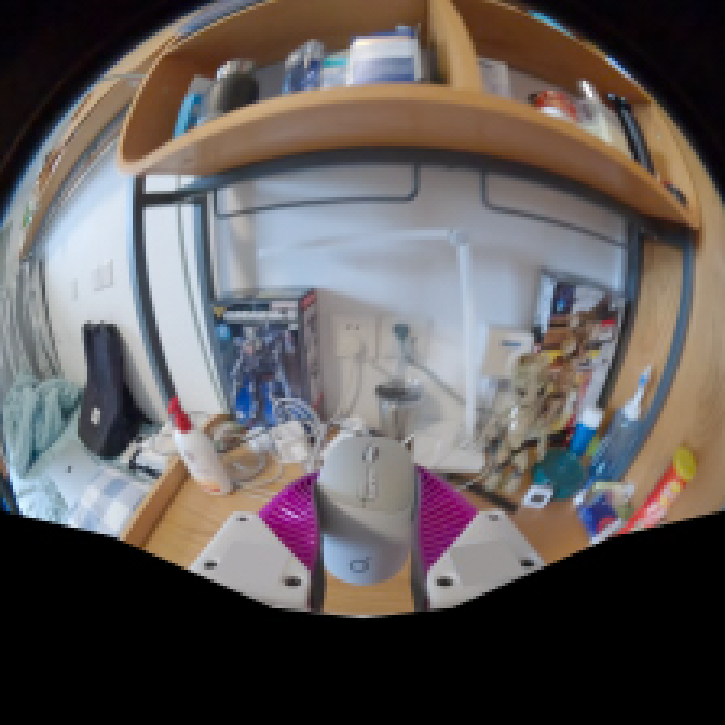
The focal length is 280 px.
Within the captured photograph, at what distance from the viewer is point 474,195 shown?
39.4 cm

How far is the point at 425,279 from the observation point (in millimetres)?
476

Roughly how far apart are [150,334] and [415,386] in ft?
1.568

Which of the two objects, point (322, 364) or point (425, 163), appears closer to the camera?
point (425, 163)

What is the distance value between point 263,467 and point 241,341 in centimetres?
24.8

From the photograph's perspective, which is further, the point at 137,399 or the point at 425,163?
the point at 137,399

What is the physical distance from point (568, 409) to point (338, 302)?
0.514 meters

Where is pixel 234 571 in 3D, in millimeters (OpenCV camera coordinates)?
(-39, 64, 60)

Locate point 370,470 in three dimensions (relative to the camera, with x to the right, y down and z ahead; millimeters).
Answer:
(4, 55, 136)

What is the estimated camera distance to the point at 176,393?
413 mm

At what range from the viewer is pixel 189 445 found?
0.369 meters

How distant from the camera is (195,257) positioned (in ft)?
1.516

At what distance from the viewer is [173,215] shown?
1.539 feet

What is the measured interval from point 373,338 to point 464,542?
0.465m

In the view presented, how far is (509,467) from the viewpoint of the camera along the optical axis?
431 mm

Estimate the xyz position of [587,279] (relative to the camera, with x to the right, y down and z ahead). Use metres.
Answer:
(0.428, -0.156, 0.393)

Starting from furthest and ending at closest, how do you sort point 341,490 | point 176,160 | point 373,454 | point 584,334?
point 584,334 > point 176,160 > point 373,454 > point 341,490

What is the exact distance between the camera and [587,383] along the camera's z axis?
42.8 cm

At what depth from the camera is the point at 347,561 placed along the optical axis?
0.128 m

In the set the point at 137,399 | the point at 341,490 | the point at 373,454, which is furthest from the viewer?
the point at 137,399

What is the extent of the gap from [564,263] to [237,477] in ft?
2.439

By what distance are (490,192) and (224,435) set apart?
2.314 feet

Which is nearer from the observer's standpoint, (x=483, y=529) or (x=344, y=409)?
(x=483, y=529)
